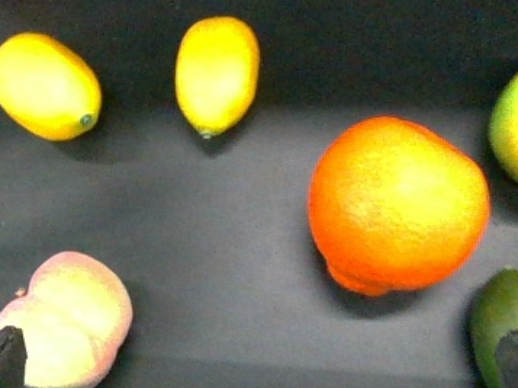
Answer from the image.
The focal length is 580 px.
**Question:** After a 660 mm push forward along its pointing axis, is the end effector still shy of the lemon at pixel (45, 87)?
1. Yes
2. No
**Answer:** 2.

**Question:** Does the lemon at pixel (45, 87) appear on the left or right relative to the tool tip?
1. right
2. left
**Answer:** 2.

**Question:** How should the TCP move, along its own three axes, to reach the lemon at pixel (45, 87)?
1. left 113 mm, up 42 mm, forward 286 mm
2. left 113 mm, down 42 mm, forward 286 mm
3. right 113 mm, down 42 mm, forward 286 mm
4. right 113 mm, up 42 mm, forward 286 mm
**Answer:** 2.

